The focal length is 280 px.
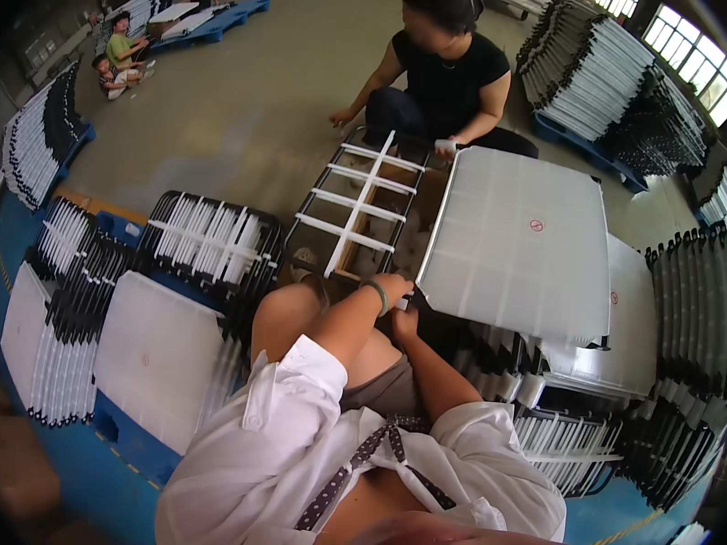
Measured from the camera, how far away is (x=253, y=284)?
786mm

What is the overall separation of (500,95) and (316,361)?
0.99m

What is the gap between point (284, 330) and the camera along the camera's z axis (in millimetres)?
467

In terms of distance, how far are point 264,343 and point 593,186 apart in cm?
95.6

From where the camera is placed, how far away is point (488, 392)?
535 millimetres

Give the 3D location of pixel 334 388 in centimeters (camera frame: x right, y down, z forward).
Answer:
(-3.5, 13.8, 31.4)

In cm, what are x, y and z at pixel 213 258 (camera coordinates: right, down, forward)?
(-47.0, -4.7, 79.1)

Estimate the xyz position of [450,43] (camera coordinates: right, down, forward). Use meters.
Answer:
(0.254, -0.671, 0.584)

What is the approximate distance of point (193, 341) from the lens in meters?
0.67

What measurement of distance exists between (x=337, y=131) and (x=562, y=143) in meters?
1.53

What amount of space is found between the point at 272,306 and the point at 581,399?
107.8 cm

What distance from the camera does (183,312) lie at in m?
0.69

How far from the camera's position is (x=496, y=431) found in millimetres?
302

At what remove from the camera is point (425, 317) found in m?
0.86

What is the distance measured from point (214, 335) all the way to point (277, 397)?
54.9 centimetres

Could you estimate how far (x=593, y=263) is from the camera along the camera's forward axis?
19.89 inches

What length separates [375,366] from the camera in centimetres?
47.1

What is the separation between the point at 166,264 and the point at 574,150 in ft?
7.97
